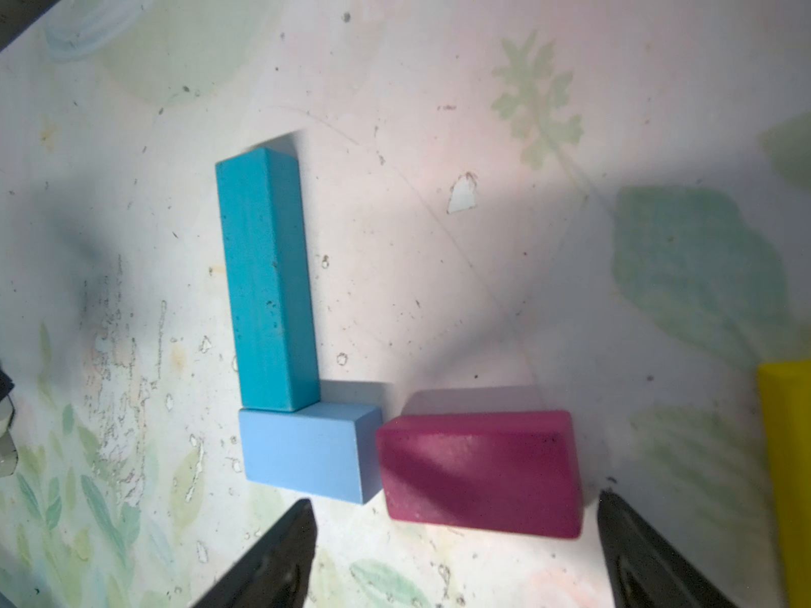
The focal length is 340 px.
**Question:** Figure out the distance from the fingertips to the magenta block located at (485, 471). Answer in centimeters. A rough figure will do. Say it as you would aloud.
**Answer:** One centimetre.

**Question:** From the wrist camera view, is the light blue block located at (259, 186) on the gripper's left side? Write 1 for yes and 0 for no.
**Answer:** 1

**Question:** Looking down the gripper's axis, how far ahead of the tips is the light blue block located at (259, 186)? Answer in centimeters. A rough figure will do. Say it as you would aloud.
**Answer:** Six centimetres.

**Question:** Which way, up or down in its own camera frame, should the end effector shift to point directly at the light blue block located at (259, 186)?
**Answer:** Up.

